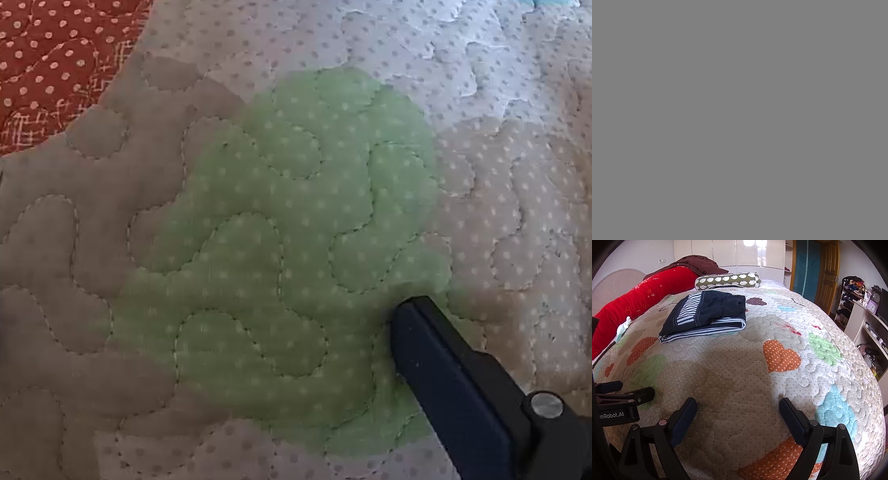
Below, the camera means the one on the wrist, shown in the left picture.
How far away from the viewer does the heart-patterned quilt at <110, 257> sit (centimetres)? approximately 10.4 centimetres
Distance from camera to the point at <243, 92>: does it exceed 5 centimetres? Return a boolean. true
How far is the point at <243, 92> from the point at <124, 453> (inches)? approximately 3.6 inches
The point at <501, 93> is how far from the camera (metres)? approximately 0.145 metres
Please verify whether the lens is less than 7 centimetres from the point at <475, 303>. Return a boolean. false
